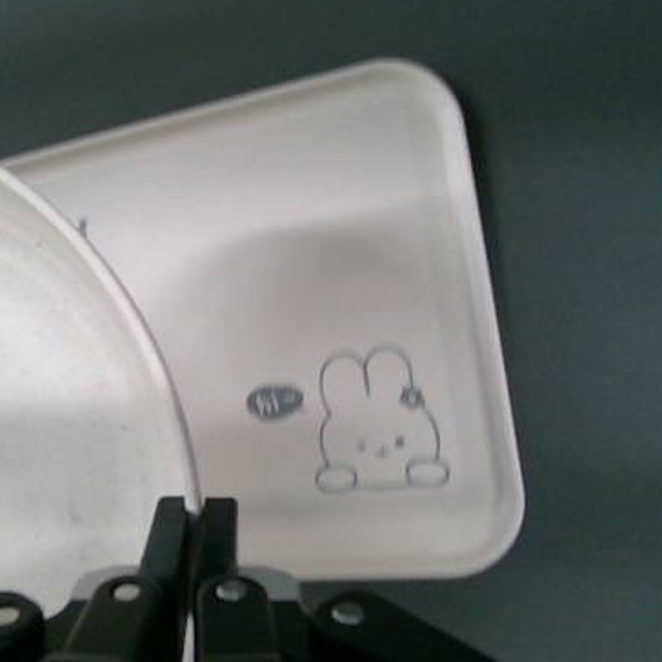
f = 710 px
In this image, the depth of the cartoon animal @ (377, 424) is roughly 12.3 inches.
